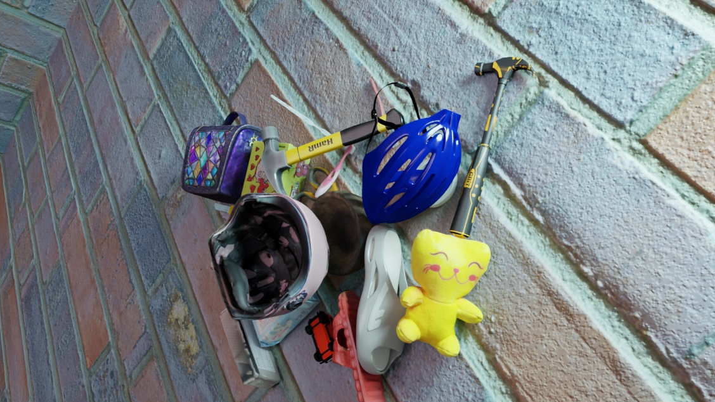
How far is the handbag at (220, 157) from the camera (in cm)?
142.8
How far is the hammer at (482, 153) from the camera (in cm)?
98.3
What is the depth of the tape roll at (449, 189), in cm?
105.3
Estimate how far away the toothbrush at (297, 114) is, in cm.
121.6
